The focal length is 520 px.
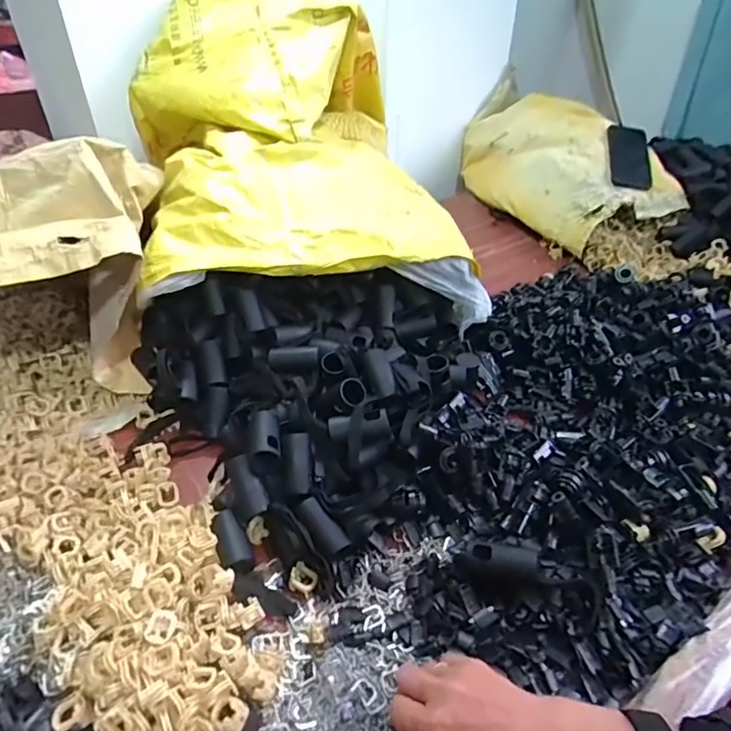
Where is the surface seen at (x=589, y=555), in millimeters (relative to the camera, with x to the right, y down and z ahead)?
(205, 174, 476)

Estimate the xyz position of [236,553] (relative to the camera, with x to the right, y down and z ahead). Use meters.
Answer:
(-0.123, 0.179, 0.495)

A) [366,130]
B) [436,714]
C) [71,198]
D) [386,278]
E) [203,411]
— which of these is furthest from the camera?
[366,130]

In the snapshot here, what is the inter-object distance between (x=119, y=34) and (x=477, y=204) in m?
0.840

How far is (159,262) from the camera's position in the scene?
0.625 m

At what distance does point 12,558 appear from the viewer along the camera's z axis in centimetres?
49.1

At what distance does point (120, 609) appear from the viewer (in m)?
0.431

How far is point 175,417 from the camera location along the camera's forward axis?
62.8 centimetres

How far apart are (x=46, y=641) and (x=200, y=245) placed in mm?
430

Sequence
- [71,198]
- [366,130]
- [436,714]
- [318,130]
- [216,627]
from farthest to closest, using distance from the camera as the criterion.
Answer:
[366,130]
[318,130]
[71,198]
[216,627]
[436,714]

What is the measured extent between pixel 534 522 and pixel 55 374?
605 millimetres

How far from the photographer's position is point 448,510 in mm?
527

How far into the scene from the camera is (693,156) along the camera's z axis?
3.503ft

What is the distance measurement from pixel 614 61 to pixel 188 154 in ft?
5.619

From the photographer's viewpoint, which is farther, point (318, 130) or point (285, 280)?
point (318, 130)

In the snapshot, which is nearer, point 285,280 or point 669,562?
point 669,562

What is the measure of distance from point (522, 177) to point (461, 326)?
0.558 meters

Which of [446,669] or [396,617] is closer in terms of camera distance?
[446,669]

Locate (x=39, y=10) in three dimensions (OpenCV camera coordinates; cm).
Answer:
(-69.0, -75.3, 110.2)

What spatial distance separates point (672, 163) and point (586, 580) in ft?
3.236

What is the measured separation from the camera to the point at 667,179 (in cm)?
101.6

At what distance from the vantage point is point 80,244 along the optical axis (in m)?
0.509

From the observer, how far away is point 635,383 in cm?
65.9
